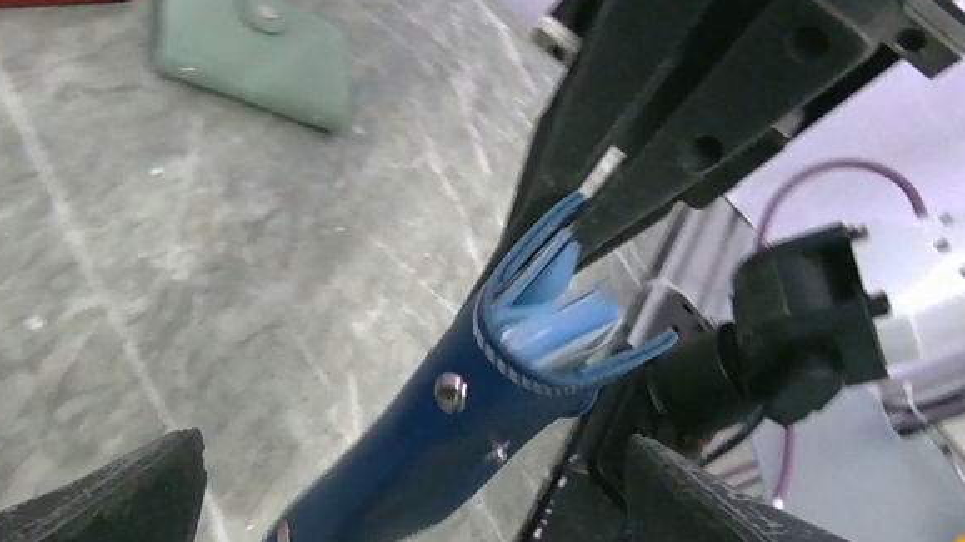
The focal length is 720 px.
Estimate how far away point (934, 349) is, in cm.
36.1
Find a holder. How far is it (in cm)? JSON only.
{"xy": [405, 461], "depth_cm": 15.4}
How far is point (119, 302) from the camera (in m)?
0.301
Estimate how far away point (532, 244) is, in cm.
16.7
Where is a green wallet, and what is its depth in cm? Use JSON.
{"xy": [254, 62], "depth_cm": 38.2}
